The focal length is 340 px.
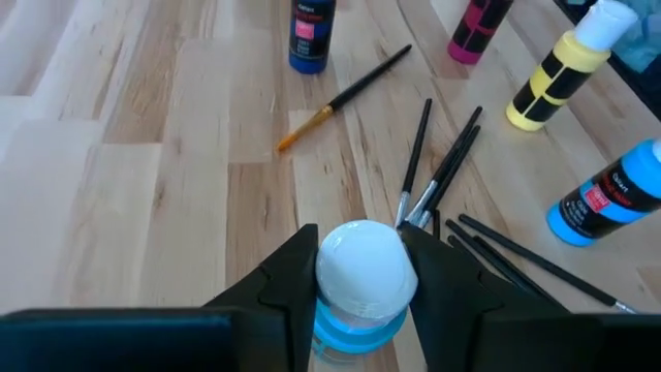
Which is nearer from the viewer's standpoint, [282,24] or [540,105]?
[540,105]

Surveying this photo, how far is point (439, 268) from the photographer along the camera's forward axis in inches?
3.01

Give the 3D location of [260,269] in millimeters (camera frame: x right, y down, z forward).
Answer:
(-16, 18, 75)

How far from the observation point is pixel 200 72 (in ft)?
0.88

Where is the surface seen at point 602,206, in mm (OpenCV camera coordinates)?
(161, 10, 197)

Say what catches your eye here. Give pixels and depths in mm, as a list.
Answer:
- small blue paint pot [357,300]: 82 mm
- scattered brushes [443,169]: 243 mm

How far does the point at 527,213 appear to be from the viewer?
23.8 centimetres

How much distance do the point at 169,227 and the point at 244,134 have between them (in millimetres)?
82

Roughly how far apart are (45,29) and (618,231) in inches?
18.50

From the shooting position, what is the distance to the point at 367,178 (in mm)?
234

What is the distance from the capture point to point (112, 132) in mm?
225

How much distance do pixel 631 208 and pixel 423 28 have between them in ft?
0.83

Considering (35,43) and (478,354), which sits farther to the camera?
(35,43)

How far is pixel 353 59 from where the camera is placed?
0.998ft

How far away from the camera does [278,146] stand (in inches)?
9.29

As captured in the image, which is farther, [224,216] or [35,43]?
[35,43]

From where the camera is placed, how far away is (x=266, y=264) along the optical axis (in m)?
0.08

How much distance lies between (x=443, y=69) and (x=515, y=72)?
0.259ft
